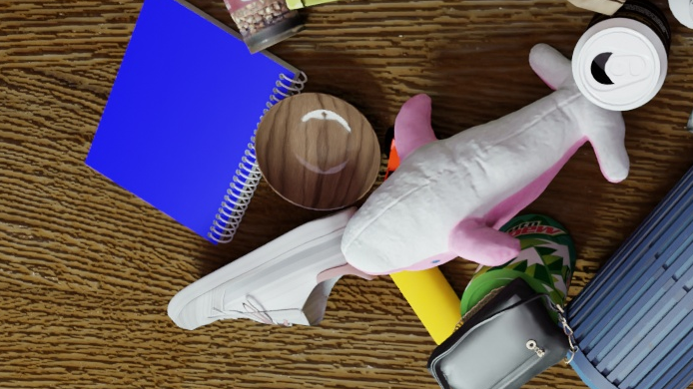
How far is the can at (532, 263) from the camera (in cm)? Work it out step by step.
Edges: (466, 285), (570, 284)
Real size ≈ 9.2 cm
Apparent size = √((570 - 466)² + (285 - 284)²) = 104 px
Focal length ≈ 920 px
Distance from the camera = focal length × real size / apparent size = 920 × 9.2 / 104 = 81.4 cm
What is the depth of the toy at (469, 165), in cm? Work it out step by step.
Edges: (345, 261), (581, 93)
Real size ≈ 25.4 cm
Apparent size = √((581 - 345)² + (261 - 93)²) = 290 px
Distance from the camera = focal length × real size / apparent size = 920 × 25.4 / 290 = 80.6 cm
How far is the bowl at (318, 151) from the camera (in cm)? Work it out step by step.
Edges: (255, 151), (381, 151)
Real size ≈ 11.9 cm
Apparent size = 381 - 255 = 126 px
Distance from the camera = focal length × real size / apparent size = 920 × 11.9 / 126 = 86.9 cm
